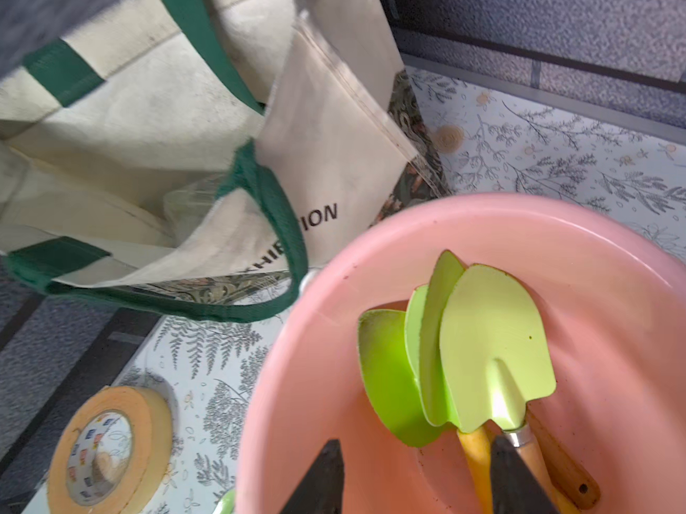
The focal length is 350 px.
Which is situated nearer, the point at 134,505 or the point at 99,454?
the point at 134,505

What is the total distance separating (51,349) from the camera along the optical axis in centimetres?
47.4

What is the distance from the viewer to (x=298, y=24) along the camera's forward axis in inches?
7.84

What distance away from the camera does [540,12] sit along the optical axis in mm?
332

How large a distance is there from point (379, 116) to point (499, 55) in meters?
0.251

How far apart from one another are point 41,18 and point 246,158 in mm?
282

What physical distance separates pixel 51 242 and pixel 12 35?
18.9 cm

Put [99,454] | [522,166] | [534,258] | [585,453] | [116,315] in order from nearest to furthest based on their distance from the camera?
1. [534,258]
2. [585,453]
3. [522,166]
4. [99,454]
5. [116,315]

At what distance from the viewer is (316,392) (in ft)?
0.643

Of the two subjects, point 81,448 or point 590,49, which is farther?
point 81,448

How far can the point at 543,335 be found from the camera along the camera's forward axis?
0.201 metres

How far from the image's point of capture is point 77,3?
361 mm

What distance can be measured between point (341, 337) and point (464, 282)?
7.7cm

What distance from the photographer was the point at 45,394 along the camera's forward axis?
492 mm

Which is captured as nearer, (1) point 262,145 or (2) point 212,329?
(1) point 262,145

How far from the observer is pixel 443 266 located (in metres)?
0.192

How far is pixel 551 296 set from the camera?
7.44 inches

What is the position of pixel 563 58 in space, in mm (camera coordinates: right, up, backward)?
(243, 205, -350)

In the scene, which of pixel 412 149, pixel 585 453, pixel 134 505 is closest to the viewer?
pixel 585 453

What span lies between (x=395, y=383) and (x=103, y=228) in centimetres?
27.9

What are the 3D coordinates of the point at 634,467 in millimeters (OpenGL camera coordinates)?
(157, -107, -163)

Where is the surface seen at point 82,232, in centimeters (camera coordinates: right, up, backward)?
(-20.0, 1.8, -32.7)

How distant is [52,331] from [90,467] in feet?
0.477
